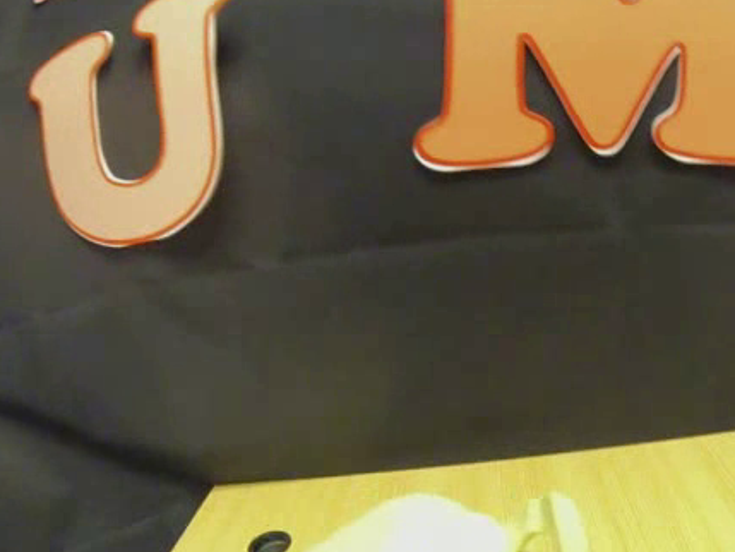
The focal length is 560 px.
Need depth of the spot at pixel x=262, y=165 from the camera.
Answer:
About 0.591 m
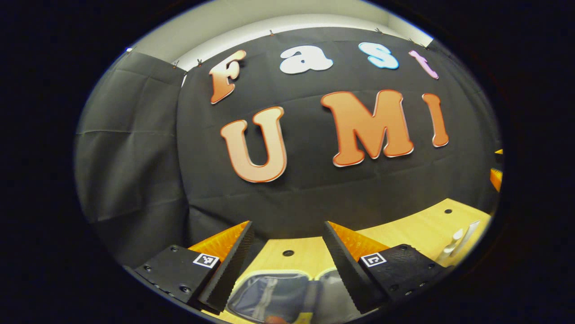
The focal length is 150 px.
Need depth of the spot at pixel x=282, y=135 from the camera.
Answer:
About 0.598 m
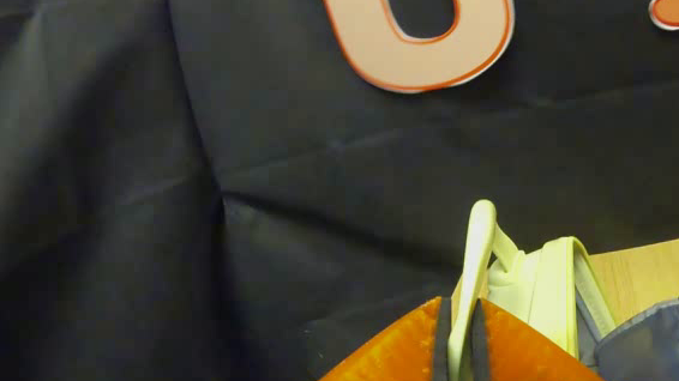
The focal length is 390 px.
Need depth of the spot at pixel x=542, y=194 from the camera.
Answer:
About 0.568 m
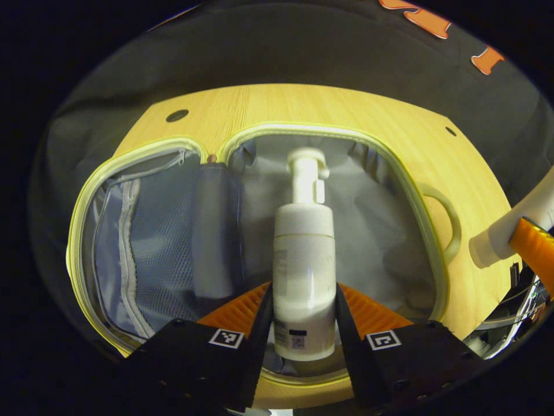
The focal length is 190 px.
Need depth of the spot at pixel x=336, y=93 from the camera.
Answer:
About 0.424 m
